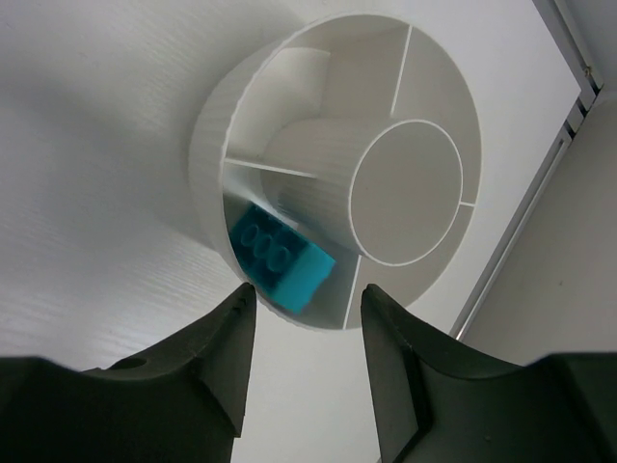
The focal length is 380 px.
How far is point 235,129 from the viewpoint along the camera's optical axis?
0.710ft

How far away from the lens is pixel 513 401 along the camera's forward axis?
44mm

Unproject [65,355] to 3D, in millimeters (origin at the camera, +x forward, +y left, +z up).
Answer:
(218, 144, -71)

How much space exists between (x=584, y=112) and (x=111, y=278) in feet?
1.705

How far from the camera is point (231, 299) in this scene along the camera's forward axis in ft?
0.410

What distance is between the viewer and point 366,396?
0.355 m

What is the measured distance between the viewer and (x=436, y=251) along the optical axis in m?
0.222

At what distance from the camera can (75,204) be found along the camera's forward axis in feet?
0.661

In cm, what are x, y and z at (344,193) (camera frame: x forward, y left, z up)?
(14.7, -1.2, 1.6)

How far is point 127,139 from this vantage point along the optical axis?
20.5cm

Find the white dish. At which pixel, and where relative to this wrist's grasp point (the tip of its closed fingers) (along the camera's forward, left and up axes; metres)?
(214, 126), offset (0.010, 0.040, 0.068)

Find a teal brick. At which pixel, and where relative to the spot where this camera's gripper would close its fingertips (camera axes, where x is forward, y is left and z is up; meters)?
(281,258), offset (0.041, 0.014, 0.011)

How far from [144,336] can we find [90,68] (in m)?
0.156

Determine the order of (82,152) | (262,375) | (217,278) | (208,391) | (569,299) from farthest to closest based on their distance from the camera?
(569,299)
(262,375)
(217,278)
(82,152)
(208,391)

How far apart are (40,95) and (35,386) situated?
0.200 meters

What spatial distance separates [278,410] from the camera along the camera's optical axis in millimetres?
306

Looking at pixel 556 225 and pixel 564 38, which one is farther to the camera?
pixel 556 225

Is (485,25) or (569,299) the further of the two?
(569,299)

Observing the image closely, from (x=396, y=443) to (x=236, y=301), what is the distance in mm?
62
